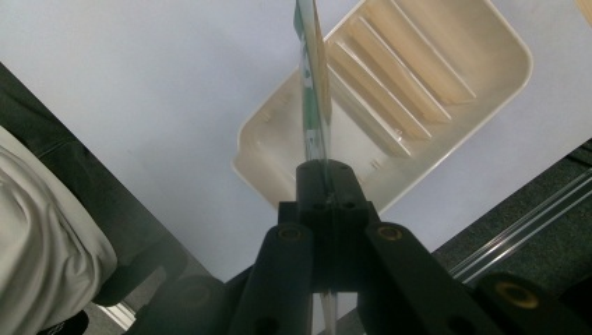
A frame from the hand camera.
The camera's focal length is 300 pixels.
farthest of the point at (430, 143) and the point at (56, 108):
the point at (56, 108)
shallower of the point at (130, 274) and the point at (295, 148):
the point at (295, 148)
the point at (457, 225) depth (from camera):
36.0 cm
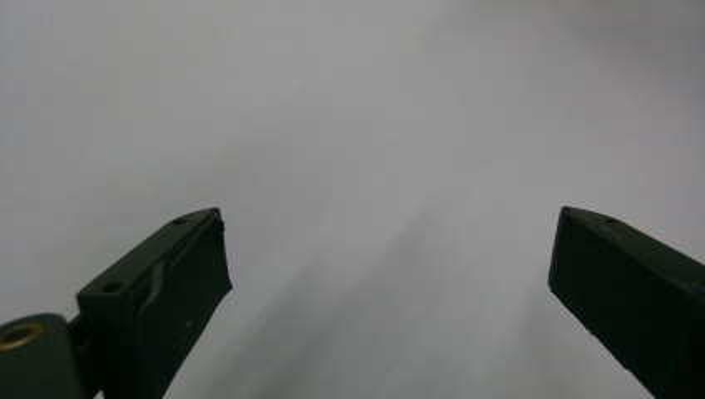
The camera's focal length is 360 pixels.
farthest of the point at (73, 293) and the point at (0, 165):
the point at (0, 165)
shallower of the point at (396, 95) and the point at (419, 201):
the point at (419, 201)
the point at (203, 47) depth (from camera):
19.9 cm
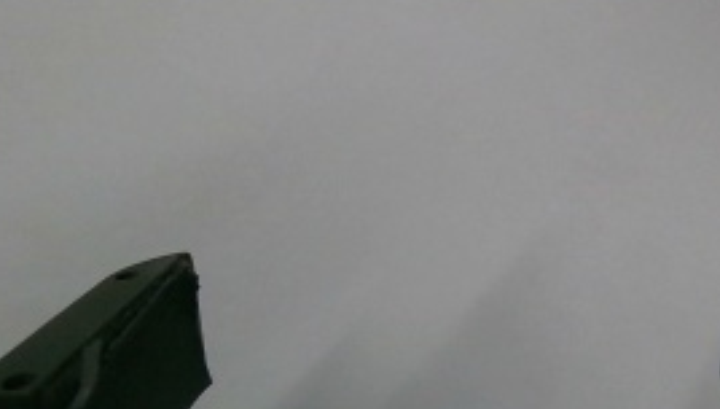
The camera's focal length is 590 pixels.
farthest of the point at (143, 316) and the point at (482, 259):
the point at (482, 259)
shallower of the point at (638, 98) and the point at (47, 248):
the point at (47, 248)
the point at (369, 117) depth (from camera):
18.1 cm
